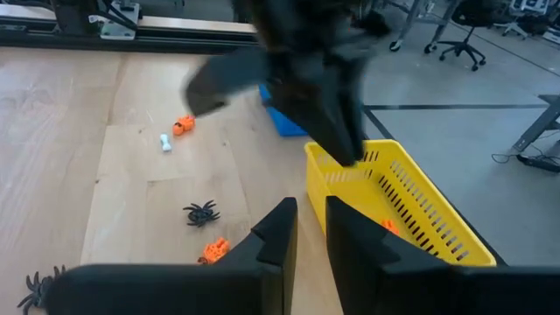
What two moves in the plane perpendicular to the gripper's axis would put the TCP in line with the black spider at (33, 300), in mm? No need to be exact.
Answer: Move 184 millimetres to the left and 107 millimetres down.
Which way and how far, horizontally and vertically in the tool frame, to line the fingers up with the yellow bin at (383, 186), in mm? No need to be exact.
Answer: The alignment correction needed for the yellow bin at (383, 186) in the gripper's own frame is 106 millimetres to the right and 89 millimetres down.
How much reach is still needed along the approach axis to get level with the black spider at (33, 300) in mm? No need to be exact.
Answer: I'd say 53 millimetres.
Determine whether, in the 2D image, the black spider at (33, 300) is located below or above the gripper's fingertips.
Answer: The black spider at (33, 300) appears below the gripper's fingertips in the 2D image.
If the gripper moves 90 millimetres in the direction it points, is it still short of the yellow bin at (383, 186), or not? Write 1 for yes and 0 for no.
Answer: 1
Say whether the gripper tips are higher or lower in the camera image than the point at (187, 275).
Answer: The gripper tips are higher in the camera image.
